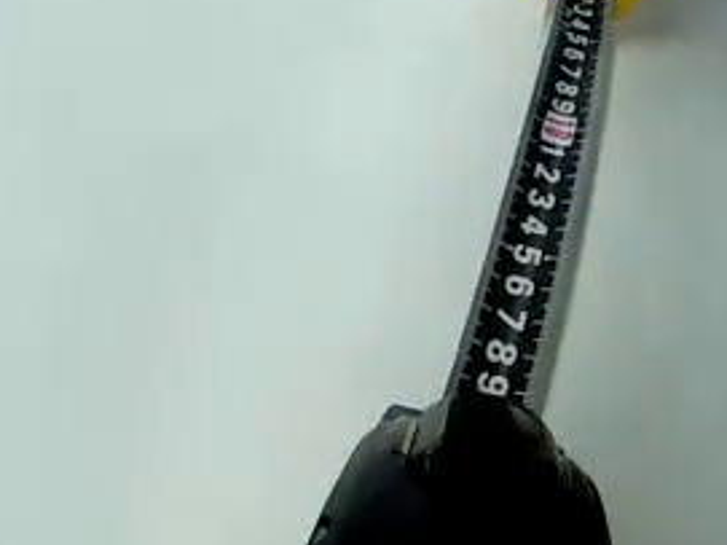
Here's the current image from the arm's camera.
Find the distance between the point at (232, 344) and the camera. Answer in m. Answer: 0.165m.
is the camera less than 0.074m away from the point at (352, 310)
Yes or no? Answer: No.
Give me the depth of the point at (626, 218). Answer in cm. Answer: 18.0cm.
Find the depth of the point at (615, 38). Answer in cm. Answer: 22.6cm.
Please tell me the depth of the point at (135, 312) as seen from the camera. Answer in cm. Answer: 17.1cm.
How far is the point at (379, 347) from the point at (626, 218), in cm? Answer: 9.6cm.
